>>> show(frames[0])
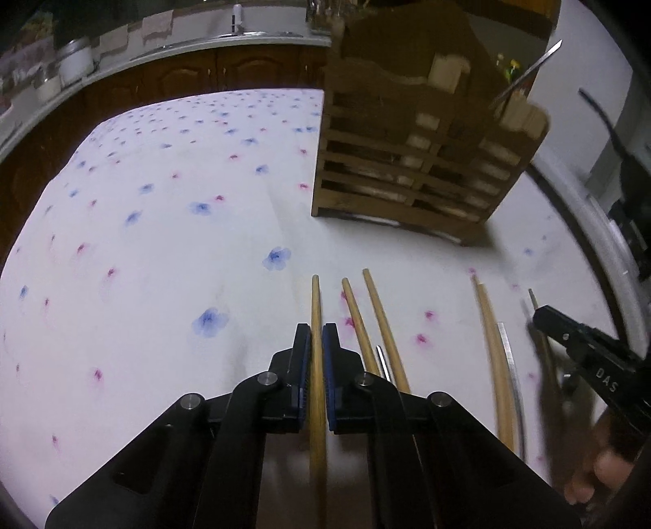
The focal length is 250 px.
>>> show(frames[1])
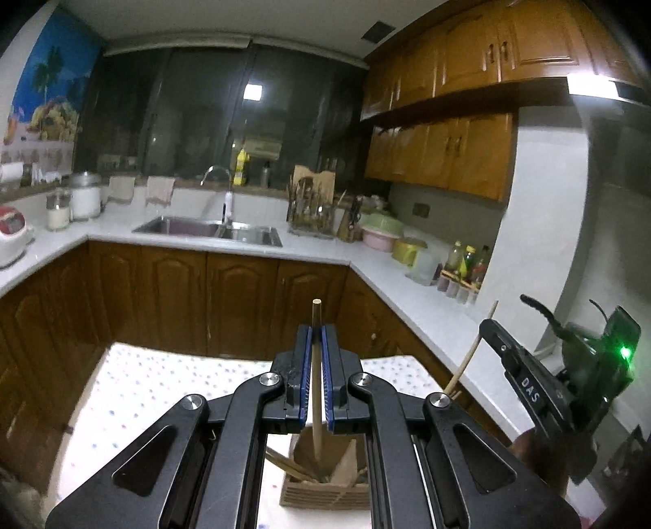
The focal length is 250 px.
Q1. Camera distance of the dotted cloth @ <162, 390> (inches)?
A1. 14.7

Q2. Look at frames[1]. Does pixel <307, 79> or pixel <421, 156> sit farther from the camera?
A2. pixel <307, 79>

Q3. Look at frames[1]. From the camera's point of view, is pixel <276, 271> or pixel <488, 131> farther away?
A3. pixel <276, 271>

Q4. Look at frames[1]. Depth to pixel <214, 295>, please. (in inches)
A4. 46.6

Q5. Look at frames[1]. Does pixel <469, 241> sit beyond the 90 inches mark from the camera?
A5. no

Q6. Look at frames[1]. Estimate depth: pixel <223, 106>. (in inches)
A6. 57.5

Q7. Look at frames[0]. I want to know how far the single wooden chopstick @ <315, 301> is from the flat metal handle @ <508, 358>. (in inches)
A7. 6.0

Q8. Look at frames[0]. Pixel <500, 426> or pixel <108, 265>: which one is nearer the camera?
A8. pixel <500, 426>

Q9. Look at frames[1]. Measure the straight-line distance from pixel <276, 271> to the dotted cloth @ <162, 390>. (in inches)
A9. 34.5

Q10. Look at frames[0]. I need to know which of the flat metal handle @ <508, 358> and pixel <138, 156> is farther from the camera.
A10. pixel <138, 156>

